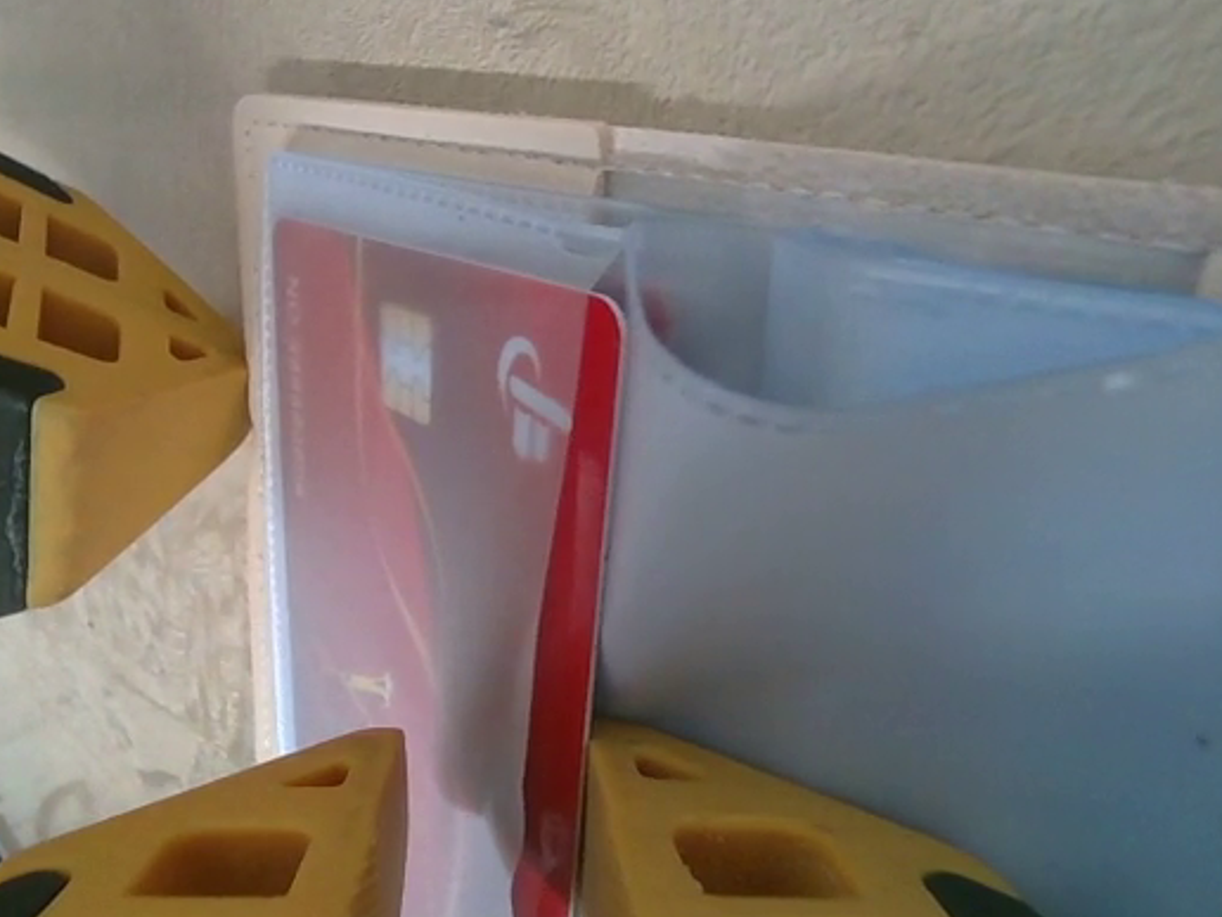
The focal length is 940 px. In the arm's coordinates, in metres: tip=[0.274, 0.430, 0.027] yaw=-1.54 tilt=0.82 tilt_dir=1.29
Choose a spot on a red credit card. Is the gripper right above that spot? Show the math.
Red credit card: at (425, 579)
Spot straight below the gripper: (501, 764)
Offset right in the picture ≈ -0.012 m
Offset up in the picture ≈ 0.016 m
Picture right, in the arm's axes = (cos(yaw), sin(yaw)) = (cos(-1.54), sin(-1.54)) = (0.031, -1.000)
Picture up, in the arm's axes = (-sin(yaw), cos(yaw)) = (1.000, 0.031)
Move = offset right × picture right + offset up × picture up = -0.012 × (0.031, -1.000) + 0.016 × (1.000, 0.031) = (0.016, 0.012) m
New position = tip + move = (0.274, 0.430) + (0.016, 0.012) = (0.290, 0.442) m
Distance to move = √(0.016² + 0.012²) = 0.02000 m
Lined up (within 0.02 m)? 0.02000 ≥ 0.02, so no
